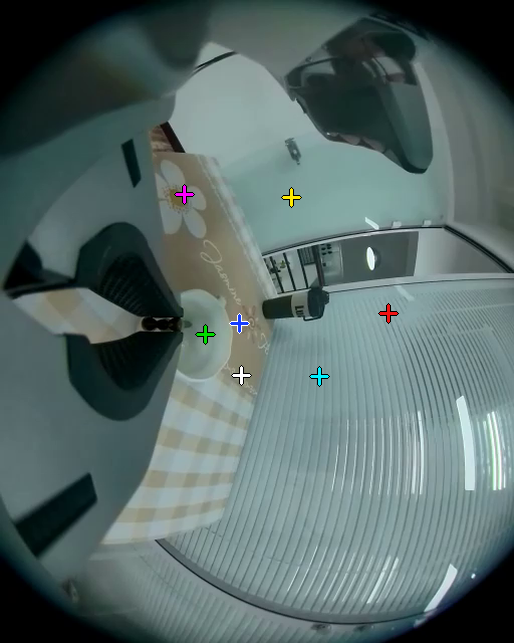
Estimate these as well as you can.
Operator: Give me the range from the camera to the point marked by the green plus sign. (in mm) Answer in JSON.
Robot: {"value_mm": 209}
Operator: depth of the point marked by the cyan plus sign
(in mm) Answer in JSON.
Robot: {"value_mm": 414}
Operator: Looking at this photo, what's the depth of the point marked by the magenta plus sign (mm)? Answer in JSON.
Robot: {"value_mm": 233}
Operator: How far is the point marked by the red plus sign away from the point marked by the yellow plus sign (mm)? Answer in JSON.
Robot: {"value_mm": 1128}
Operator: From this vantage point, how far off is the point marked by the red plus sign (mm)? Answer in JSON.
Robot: {"value_mm": 444}
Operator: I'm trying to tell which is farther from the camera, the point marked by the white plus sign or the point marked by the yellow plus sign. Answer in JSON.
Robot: {"value": "point marked by the yellow plus sign"}
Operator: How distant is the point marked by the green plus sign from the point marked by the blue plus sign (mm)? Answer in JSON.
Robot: {"value_mm": 174}
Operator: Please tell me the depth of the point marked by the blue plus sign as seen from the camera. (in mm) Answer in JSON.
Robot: {"value_mm": 379}
